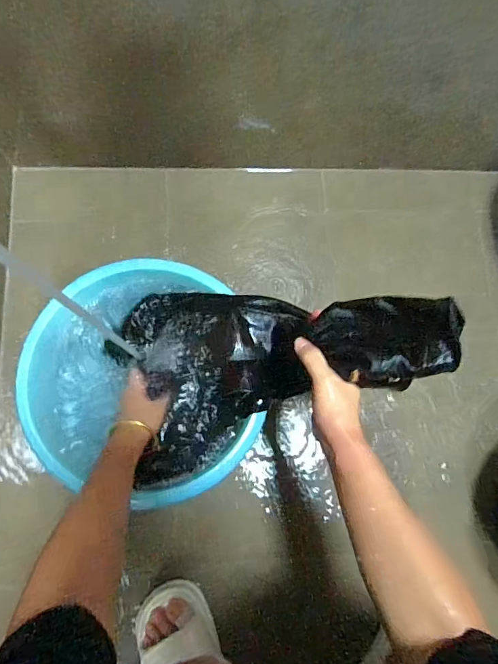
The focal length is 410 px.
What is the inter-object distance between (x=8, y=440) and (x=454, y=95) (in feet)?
3.224

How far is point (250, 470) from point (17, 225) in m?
0.602

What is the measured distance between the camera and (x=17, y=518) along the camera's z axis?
64.5 centimetres

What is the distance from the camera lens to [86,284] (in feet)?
1.942

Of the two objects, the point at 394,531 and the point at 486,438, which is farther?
the point at 486,438

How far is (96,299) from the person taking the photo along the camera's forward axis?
0.601 meters

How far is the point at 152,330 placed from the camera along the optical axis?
600 millimetres

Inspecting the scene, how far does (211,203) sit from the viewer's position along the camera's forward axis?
77.9 cm

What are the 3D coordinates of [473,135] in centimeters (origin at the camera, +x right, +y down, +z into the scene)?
(42.1, -36.8, 79.2)

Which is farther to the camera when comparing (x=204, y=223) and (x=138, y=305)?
(x=204, y=223)

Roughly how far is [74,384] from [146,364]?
0.119 meters

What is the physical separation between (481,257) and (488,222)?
0.245 ft

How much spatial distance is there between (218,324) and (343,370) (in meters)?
0.206

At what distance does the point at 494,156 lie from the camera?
80.7 cm

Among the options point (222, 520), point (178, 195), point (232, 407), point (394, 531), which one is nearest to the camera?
point (394, 531)

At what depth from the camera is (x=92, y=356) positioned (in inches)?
24.43

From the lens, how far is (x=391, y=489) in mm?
396

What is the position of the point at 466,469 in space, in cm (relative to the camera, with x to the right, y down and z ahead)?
(36.3, 23.1, 68.7)

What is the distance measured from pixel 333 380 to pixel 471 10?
2.174ft

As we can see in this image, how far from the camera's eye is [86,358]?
0.616 m

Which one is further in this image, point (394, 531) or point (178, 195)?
point (178, 195)

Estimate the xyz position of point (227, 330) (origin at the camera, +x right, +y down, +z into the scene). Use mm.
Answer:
(-31, -1, 571)

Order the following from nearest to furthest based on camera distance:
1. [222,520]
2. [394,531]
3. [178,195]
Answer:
[394,531] → [222,520] → [178,195]
